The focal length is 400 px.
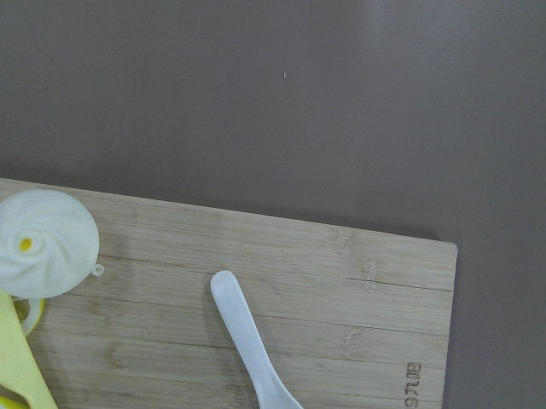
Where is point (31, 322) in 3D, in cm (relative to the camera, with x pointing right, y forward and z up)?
(-14.0, 22.9, -6.7)

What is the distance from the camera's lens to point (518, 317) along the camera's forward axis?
297 millimetres

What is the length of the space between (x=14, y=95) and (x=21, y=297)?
0.421 ft

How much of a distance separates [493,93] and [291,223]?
0.634 feet

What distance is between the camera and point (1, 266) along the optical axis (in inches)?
7.78

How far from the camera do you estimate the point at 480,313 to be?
29.2 cm

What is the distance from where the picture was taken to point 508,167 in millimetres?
305

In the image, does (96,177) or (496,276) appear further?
(496,276)

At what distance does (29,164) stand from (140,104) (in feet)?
0.260

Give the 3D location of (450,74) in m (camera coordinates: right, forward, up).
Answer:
(0.136, 0.303, 0.101)

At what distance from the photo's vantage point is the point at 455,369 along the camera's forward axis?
286mm

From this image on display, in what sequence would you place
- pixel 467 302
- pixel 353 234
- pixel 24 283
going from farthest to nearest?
pixel 467 302 → pixel 353 234 → pixel 24 283

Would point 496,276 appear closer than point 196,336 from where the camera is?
No

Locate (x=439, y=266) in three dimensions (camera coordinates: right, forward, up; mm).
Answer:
(116, 277, -42)

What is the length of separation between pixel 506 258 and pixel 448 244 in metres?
0.058

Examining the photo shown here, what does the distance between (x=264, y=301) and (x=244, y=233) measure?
0.045 metres

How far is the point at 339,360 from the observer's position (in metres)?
0.261

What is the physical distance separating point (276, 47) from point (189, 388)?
0.236 metres

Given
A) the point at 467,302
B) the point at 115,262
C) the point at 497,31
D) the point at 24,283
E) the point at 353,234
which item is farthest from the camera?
the point at 497,31

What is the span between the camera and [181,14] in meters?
0.273

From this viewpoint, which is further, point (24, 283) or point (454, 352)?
point (454, 352)

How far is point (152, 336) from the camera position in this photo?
0.244m

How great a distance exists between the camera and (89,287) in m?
0.240
